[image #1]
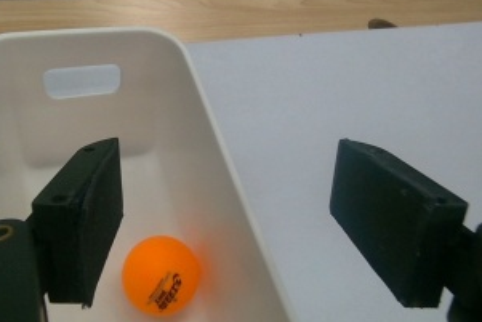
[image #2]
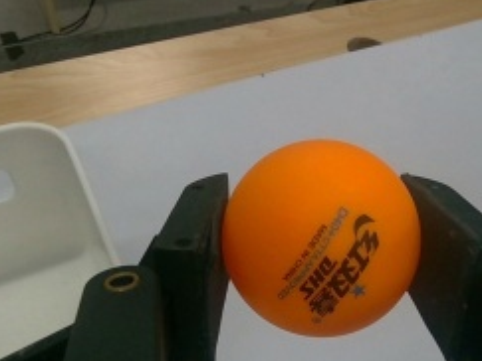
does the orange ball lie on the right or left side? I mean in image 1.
left

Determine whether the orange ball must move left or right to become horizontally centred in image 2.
left

